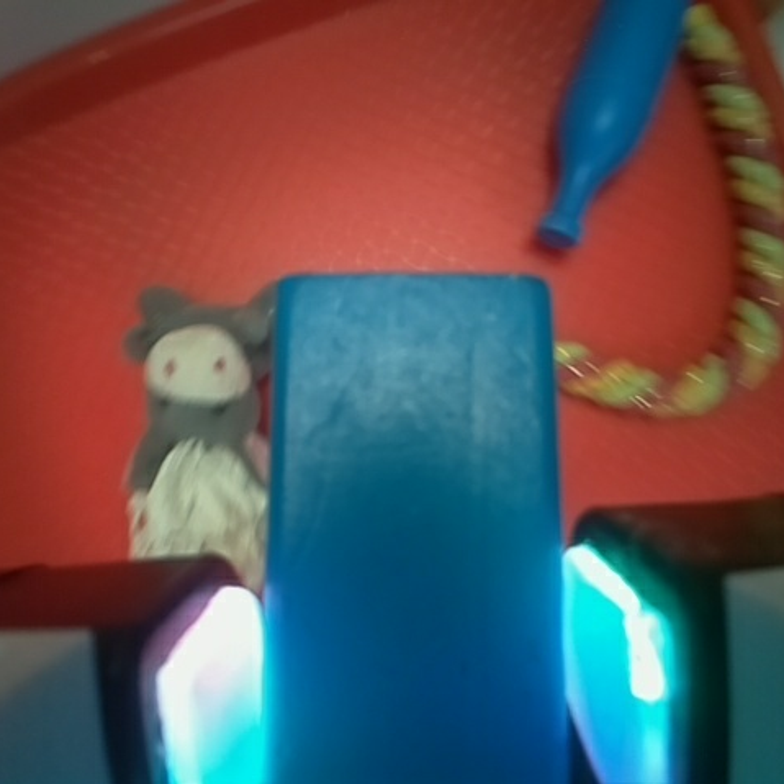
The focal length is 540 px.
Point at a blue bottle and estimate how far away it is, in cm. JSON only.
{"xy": [629, 53], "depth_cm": 18.0}
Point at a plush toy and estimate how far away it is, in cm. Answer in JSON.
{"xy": [197, 482], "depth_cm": 18.1}
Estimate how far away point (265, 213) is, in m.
0.210
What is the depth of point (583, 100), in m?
0.183
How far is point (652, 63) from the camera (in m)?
0.182
